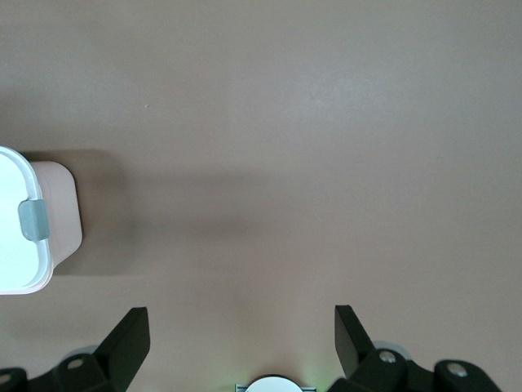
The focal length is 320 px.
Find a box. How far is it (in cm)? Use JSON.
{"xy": [33, 220], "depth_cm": 49.5}
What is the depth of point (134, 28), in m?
0.571
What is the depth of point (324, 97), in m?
0.579
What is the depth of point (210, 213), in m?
0.641
